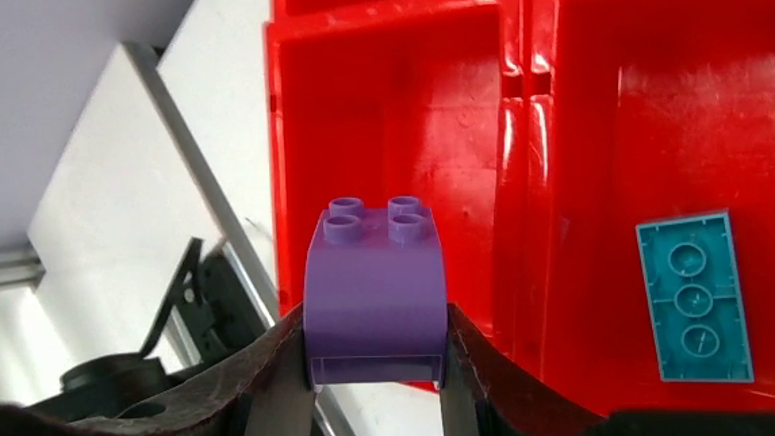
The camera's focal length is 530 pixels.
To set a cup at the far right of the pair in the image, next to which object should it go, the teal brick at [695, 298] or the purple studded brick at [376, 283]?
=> The teal brick
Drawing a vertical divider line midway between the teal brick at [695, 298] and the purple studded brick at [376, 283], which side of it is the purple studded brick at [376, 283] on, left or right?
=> Left
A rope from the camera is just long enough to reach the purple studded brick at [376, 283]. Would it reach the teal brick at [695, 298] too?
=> No
